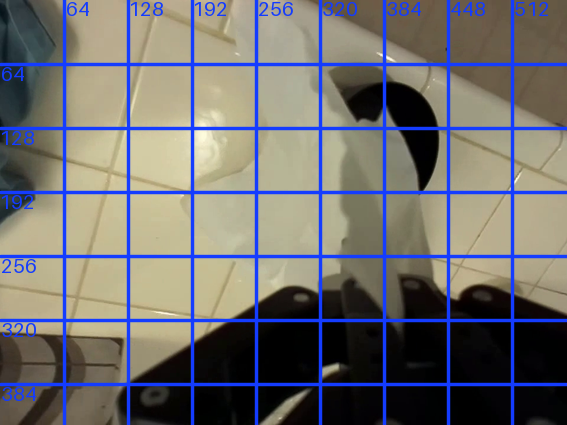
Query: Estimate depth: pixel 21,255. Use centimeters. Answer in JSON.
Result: {"answer_cm": 31.9}
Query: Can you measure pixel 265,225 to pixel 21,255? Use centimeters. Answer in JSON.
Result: {"answer_cm": 18.0}
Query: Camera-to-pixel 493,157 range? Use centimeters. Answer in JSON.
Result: {"answer_cm": 37.7}
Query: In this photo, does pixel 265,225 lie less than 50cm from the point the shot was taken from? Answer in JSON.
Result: {"answer": true}
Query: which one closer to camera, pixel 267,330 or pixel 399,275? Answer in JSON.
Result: {"answer": "pixel 267,330"}
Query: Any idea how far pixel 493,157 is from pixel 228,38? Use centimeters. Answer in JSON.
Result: {"answer_cm": 24.7}
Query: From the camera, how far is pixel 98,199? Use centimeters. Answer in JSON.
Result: {"answer_cm": 31.3}
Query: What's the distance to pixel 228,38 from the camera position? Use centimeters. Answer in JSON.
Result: {"answer_cm": 28.3}
